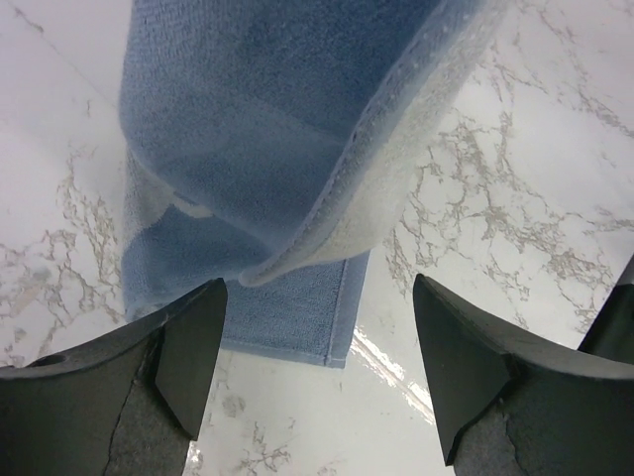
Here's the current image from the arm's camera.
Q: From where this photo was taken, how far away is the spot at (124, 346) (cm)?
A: 8.3 centimetres
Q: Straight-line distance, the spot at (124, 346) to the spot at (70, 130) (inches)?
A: 8.8 inches
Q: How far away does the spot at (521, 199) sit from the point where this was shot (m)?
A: 0.317 metres
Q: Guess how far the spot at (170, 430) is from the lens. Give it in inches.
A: 3.8 inches
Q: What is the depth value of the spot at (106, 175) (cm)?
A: 24.5 centimetres
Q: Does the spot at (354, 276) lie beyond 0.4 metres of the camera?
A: no
